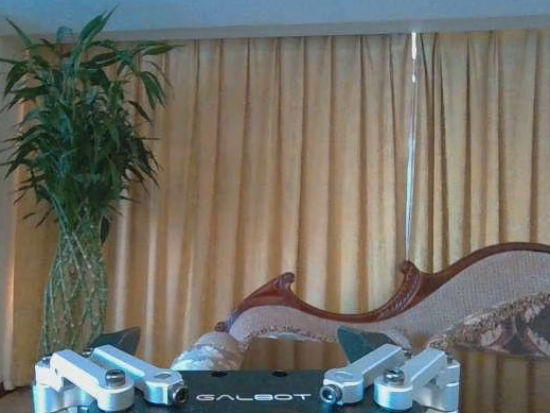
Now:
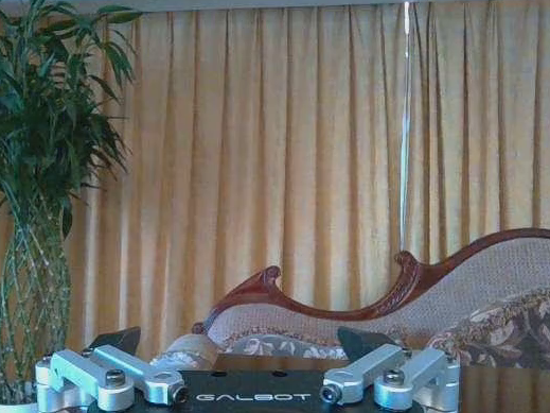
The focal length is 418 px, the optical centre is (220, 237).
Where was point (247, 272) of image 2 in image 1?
[264, 277]
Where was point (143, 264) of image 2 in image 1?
[169, 269]
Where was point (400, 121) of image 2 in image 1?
[406, 141]
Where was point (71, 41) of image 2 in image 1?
[112, 71]
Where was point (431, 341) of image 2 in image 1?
[429, 342]
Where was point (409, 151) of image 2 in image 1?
[415, 168]
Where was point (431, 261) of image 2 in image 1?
[434, 269]
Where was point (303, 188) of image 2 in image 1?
[316, 201]
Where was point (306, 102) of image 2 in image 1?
[320, 123]
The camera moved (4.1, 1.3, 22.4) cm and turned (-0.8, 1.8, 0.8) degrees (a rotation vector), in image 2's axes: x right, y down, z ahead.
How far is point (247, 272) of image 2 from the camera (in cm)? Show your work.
Same point in image 1: (264, 277)
Lens distortion: small
With the camera's turn undone = (264, 277) rotated by (0.8, -1.8, -0.8) degrees = (251, 270)
Parallax in x = 251 - 247 = 4 px, too small to triangulate
Depth ≈ 227.8 cm
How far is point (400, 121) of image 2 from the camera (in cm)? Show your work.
Same point in image 1: (406, 141)
Lens distortion: small
With the camera's turn undone = (406, 141) rotated by (0.8, -1.8, -0.8) degrees = (390, 134)
Parallax in y = 134 - 121 = 13 px
Pixels from centre = 134 - 237 = -103 px
Depth = (focal length · move down - pixels from centre · move ahead) / parallax = (418 · 1.3 - (-103) · 22.4) / 13 = (543.4 - (-2307.2)) / 13 = 2850.6 / 13 = 219.3 cm
